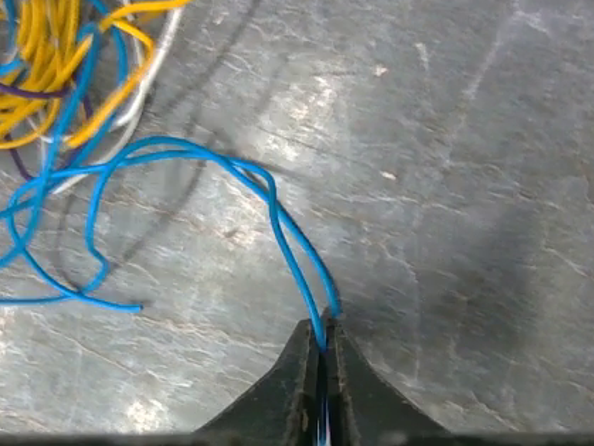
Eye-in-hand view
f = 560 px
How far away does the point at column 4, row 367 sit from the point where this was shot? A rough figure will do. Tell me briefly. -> Depth: 190 millimeters.
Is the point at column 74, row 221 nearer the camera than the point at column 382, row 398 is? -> nope
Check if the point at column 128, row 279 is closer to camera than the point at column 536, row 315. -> nope
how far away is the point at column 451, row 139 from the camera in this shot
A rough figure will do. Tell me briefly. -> 137 millimeters, roughly.
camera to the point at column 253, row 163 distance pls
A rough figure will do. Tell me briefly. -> Somewhere near 153 millimeters.
